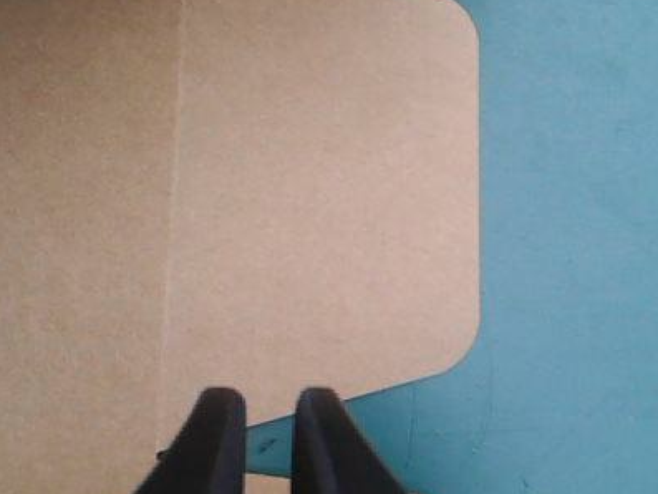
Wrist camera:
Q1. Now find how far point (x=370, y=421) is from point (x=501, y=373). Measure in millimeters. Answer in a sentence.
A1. The straight-line distance between point (x=501, y=373) and point (x=370, y=421) is 42 mm.

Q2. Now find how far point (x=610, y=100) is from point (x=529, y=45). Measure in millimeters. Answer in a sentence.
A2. The straight-line distance between point (x=529, y=45) and point (x=610, y=100) is 31 mm.

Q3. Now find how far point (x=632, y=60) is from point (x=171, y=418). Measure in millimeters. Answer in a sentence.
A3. The straight-line distance between point (x=171, y=418) and point (x=632, y=60) is 183 mm.

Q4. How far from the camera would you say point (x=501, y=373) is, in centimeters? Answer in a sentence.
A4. In this image, the depth of point (x=501, y=373) is roughly 25.6 cm.

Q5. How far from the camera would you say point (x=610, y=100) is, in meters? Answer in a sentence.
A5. The distance from the camera to point (x=610, y=100) is 0.269 m.

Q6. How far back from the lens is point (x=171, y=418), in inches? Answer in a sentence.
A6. The camera sees point (x=171, y=418) at a depth of 9.5 in.

